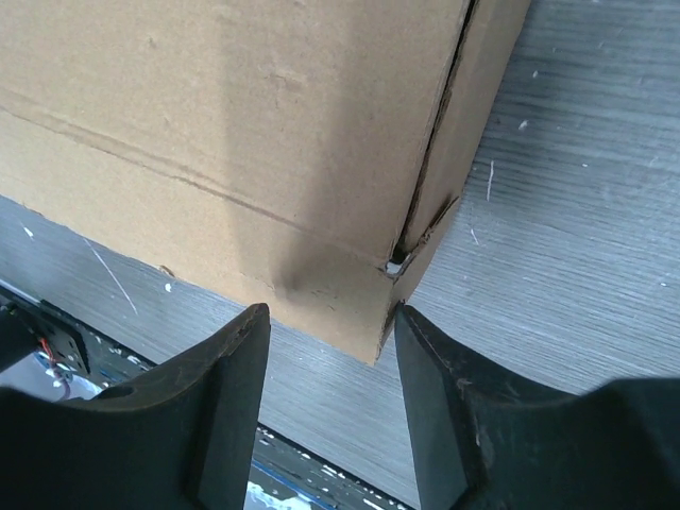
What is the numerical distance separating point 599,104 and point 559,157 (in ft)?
0.070

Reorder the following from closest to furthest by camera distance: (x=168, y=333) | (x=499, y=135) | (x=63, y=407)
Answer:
(x=63, y=407) < (x=499, y=135) < (x=168, y=333)

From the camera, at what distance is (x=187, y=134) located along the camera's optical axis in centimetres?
13.2

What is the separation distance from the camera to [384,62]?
96 millimetres

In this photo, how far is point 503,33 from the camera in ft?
0.384

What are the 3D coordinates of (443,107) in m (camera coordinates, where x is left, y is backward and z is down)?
(-0.026, -0.100, -0.037)

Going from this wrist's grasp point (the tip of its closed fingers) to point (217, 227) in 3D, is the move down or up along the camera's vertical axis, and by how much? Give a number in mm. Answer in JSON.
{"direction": "up", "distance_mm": 29}

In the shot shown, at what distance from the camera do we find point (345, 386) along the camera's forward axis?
0.283 meters

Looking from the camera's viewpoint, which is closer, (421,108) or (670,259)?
(421,108)

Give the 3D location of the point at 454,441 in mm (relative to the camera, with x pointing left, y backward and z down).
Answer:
(-21, -73, 32)

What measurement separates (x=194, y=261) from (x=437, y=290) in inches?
4.59

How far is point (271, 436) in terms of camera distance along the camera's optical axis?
1.209ft

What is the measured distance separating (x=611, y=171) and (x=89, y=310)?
1.491ft

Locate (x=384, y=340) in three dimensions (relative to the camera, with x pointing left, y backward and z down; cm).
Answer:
(-1.8, -14.7, 2.8)

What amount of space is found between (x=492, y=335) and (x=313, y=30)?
16.5cm

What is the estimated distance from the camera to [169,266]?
0.179 meters

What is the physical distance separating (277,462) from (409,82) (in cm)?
37.7

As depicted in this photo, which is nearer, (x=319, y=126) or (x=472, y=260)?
(x=319, y=126)

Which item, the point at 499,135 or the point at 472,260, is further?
the point at 472,260

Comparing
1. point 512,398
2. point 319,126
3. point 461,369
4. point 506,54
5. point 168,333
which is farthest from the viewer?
point 168,333

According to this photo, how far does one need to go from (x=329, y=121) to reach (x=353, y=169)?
14 mm

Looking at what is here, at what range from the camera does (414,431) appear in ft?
0.365

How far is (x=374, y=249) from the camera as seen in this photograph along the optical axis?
0.402ft

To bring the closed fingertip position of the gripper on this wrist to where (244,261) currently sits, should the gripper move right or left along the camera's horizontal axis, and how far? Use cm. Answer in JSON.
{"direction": "left", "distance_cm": 3.0}

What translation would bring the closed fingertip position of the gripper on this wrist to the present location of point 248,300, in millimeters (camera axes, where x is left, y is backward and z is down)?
(32, -16, -2)

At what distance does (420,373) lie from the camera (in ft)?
0.328

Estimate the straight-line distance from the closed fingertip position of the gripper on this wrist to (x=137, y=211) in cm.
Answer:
8.7
